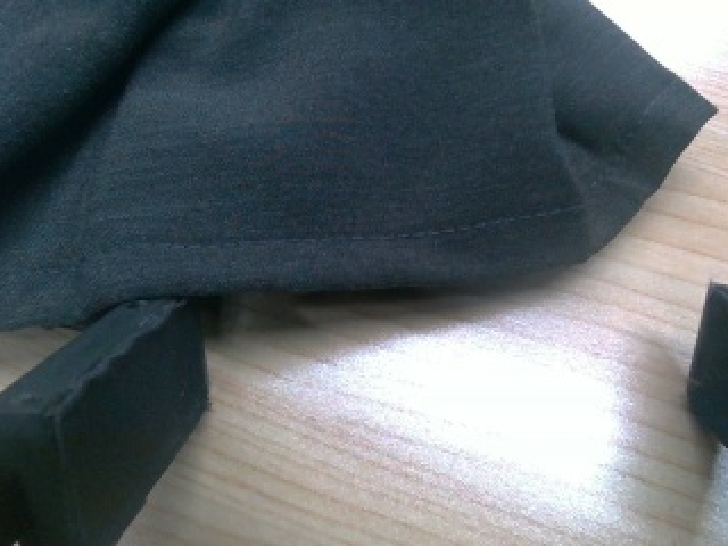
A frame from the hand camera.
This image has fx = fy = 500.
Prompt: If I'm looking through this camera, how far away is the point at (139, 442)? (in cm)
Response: around 6.9 cm

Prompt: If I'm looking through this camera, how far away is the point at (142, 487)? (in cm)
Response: around 6.9 cm

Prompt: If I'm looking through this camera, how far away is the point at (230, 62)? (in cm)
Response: around 9.7 cm

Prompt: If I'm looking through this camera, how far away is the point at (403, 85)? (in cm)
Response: around 9.1 cm

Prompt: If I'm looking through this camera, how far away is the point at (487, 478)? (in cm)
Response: around 9.0 cm

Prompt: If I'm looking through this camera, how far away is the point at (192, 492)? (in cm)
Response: around 9.3 cm

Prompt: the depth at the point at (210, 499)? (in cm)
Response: around 9.3 cm

